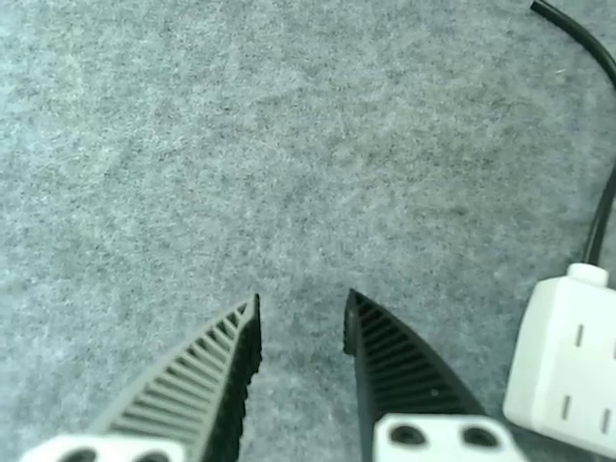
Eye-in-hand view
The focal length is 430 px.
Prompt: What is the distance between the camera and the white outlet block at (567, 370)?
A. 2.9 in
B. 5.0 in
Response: B.

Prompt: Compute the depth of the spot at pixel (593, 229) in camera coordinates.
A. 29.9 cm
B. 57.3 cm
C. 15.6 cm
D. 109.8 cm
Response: C.

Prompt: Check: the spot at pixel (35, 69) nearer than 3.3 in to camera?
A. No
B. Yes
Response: A.

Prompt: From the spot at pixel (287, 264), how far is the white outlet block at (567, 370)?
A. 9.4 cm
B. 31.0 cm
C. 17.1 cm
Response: A.

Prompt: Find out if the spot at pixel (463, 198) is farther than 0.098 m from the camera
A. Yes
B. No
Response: A.

